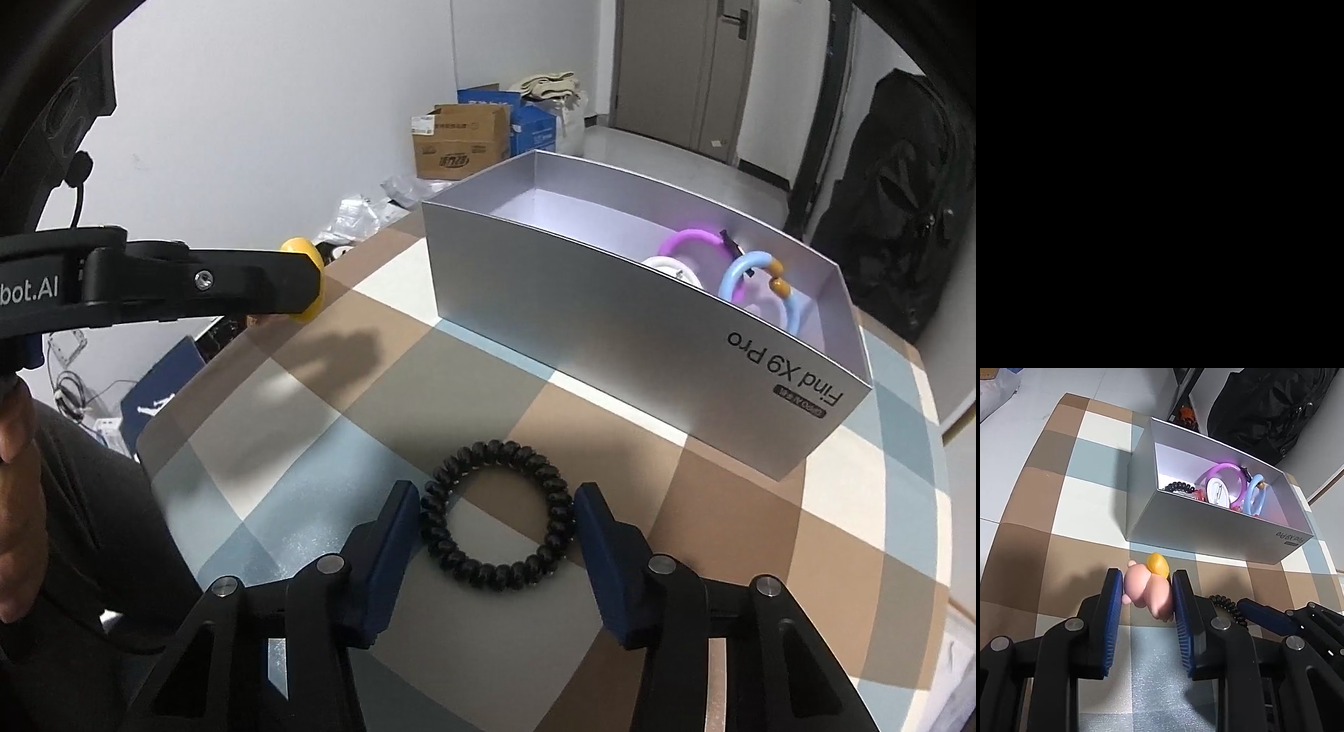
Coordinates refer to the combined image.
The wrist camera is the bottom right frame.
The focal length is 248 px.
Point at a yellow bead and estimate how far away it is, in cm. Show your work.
Pixel: (1157, 563)
Opposite edges: (1148, 558), (1169, 573)
Apparent size = √((1169 − 1148)² + (573 − 558)²) = 26 px
Physical size ≈ 1.3 cm
Distance = focal length × physical size ÷ apparent size = 248 × 1.3 ÷ 26 = 12.4 cm
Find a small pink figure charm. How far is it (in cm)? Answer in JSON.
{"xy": [1148, 590], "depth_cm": 10.9}
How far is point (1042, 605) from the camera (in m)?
0.144
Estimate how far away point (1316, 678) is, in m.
0.049
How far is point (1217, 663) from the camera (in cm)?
6.6
